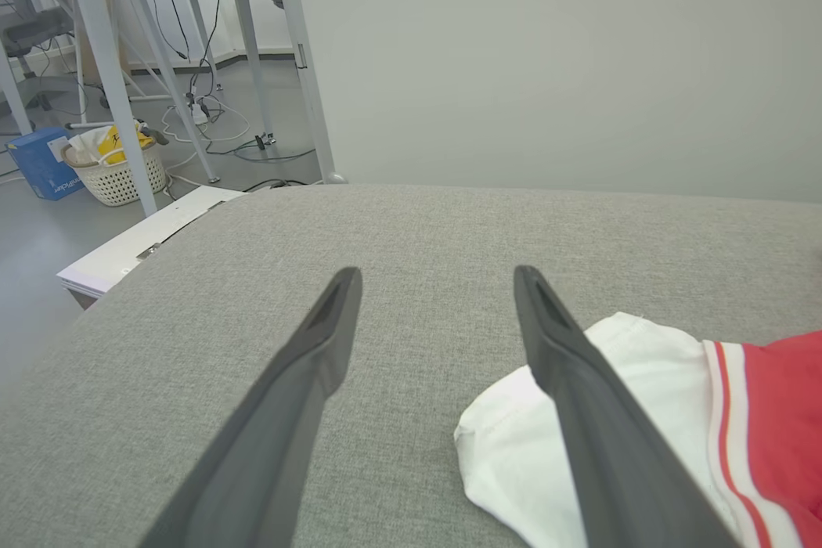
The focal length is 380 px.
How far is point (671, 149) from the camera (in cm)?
54.0
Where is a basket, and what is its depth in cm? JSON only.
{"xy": [107, 181], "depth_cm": 113.1}
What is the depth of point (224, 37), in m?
2.487
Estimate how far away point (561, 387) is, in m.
0.076
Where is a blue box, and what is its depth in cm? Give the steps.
Location: (34, 149)
Opposite edges: (33, 132), (59, 198)
Size in pixels = √((59 − 33)² + (198 − 132)²) = 71 px
True size ≈ 21.2 cm
Depth = focal length × true size ÷ size in pixels = 380 × 21.2 ÷ 71 = 113.5 cm
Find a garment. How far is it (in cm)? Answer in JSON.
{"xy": [789, 425], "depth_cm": 15.9}
